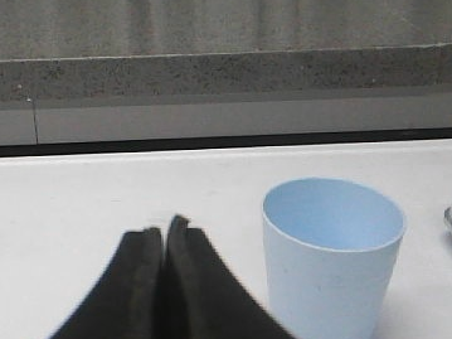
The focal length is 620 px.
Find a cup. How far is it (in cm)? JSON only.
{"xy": [333, 231], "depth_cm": 37.8}
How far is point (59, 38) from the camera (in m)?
0.611
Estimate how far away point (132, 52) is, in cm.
56.2
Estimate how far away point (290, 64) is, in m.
0.558
